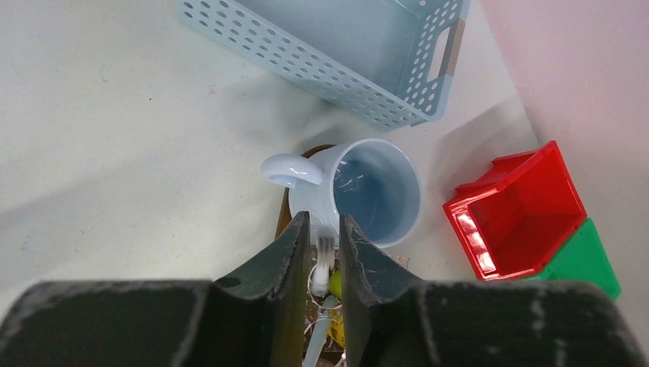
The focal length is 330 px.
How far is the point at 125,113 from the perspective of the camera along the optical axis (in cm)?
29.9

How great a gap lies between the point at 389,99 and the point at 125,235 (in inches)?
11.00

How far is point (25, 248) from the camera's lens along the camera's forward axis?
0.844 feet

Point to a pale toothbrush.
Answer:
(321, 269)

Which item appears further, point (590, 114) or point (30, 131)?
point (590, 114)

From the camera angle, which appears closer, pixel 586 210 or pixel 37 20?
pixel 37 20

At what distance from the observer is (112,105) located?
0.29m

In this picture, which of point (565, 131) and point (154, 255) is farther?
point (565, 131)

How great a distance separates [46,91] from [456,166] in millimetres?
467

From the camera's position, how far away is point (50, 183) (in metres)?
0.27

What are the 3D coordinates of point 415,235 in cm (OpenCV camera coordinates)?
(11.4, 6.6, 42.3)

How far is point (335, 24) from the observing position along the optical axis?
408 millimetres

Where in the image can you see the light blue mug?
(378, 192)

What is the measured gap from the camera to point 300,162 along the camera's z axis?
0.26m

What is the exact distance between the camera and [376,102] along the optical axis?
35.0 centimetres

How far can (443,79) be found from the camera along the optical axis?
1.187 ft

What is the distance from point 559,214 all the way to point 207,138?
48.7cm

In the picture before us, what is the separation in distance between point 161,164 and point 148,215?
0.159ft

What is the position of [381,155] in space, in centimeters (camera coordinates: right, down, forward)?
(4.9, -2.6, 29.9)
